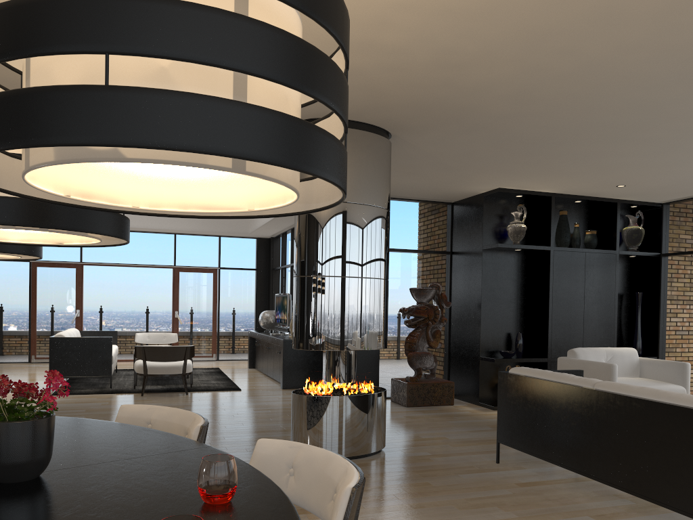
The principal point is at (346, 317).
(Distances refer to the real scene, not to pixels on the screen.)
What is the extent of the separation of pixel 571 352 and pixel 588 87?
3.17 meters

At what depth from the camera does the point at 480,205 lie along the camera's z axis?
7.70 metres

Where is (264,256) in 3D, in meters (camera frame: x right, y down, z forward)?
(-1.83, -1.36, 13.31)

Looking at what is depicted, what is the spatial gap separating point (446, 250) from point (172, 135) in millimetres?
8008

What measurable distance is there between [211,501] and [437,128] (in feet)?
13.8

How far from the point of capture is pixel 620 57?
11.5ft

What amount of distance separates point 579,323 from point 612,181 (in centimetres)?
186

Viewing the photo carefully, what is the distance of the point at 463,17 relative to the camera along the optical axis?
3049 millimetres

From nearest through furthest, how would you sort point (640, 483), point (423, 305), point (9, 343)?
point (640, 483)
point (423, 305)
point (9, 343)

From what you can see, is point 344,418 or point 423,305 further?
point 423,305

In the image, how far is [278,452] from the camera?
1.95 m

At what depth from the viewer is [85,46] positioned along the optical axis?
2.07 feet

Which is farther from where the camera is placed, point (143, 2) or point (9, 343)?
point (9, 343)

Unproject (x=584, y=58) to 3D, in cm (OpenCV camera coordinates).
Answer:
(140, -152, 352)

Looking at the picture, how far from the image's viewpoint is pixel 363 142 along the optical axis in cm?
482

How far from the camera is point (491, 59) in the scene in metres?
3.57

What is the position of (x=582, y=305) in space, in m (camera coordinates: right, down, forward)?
(3.06, -0.16, 7.75)

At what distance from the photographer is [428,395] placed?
756cm

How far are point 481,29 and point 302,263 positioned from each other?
7.31 ft

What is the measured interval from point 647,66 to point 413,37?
58.7 inches

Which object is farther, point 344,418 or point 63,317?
point 63,317

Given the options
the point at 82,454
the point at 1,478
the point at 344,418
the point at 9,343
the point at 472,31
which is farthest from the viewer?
the point at 9,343

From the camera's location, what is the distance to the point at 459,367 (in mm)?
8180
